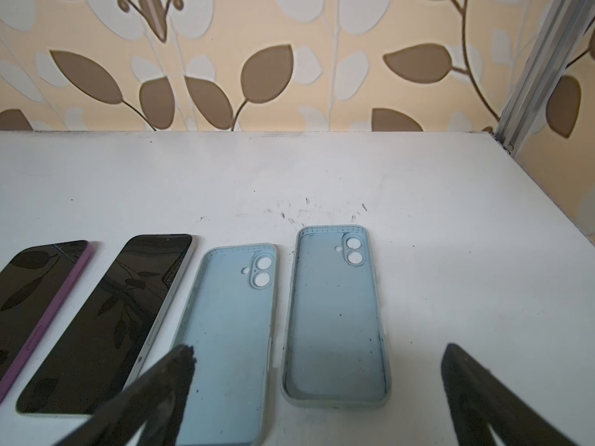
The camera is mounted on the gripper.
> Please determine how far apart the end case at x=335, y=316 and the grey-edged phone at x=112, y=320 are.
That's roughly 18.1 cm.
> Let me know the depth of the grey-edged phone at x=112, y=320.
Estimated at 21.5 cm.
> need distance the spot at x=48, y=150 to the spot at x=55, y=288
roughly 35.9 cm
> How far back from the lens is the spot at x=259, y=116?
Roughly 48.5 cm from the viewpoint.
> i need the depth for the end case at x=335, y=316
Roughly 20.2 cm from the viewpoint.
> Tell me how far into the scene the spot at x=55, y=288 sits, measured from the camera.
It's 24.1 cm away.
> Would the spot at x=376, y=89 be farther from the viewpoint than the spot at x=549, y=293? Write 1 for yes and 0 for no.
1
